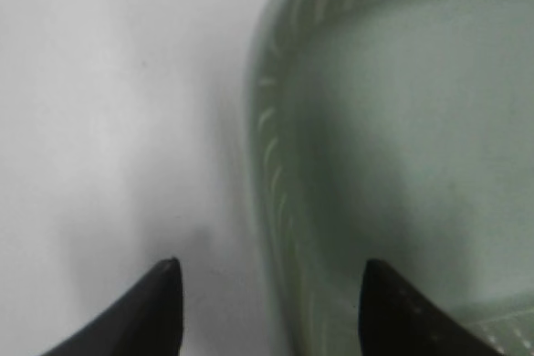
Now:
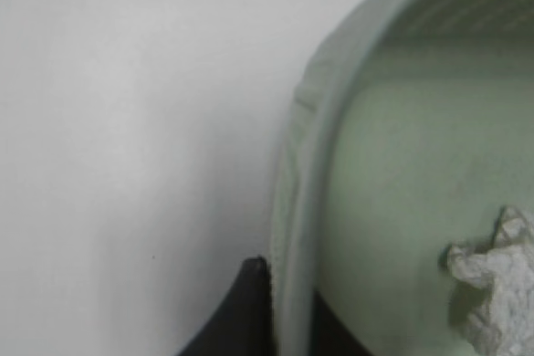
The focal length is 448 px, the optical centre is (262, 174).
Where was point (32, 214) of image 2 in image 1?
out of view
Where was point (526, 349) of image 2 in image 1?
out of view
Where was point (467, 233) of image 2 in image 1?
out of view
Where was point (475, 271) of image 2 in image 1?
out of view
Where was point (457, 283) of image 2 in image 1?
out of view
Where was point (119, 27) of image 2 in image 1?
[28, 214]
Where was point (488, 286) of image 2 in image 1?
out of view
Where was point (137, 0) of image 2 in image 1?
[45, 175]
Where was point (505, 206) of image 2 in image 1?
out of view
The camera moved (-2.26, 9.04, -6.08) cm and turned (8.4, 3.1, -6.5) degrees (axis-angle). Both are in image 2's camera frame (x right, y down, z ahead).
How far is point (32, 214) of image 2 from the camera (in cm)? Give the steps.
Same point in image 1: out of view, so can't triangulate
Estimated depth ≈ 20.5 cm
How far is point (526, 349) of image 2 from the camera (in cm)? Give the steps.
Same point in image 1: out of view, so can't triangulate
Estimated depth ≈ 19.1 cm
